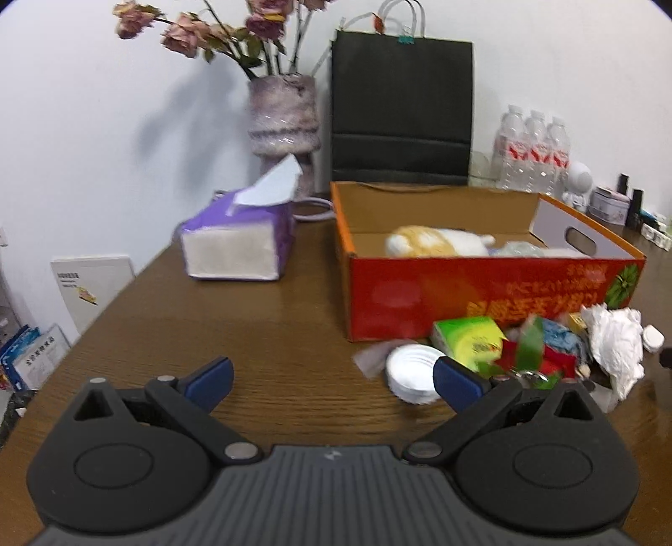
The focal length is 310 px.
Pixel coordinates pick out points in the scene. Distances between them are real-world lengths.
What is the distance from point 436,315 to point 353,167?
381 mm

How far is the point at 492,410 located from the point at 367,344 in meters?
0.160

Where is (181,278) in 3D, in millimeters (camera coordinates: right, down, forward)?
(-170, -4, 322)

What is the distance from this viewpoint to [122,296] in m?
0.291

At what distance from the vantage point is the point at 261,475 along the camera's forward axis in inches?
1.99

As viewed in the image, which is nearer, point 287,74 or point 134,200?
point 287,74

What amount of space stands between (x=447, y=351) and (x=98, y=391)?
0.194 meters

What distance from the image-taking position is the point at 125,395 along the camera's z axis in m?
0.079

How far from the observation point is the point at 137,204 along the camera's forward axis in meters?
0.683

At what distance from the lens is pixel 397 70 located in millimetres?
447

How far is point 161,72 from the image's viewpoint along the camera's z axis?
52.4cm

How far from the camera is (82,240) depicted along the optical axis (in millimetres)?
734

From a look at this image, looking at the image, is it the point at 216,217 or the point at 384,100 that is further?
the point at 384,100

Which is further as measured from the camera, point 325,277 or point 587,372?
point 325,277

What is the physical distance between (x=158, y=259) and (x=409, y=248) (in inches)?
12.35

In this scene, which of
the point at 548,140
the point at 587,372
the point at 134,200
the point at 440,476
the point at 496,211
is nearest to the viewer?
the point at 440,476

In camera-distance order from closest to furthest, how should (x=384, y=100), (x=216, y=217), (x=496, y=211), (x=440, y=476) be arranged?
(x=440, y=476) → (x=216, y=217) → (x=496, y=211) → (x=384, y=100)

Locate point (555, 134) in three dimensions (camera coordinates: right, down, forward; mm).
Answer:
(509, -340, 527)

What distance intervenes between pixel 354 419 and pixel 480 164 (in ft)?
2.020

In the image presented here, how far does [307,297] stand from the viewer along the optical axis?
0.289 metres

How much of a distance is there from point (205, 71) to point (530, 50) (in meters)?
0.739

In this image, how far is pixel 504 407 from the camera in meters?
0.074

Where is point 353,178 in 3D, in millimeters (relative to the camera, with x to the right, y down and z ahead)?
(34, -182, 533)
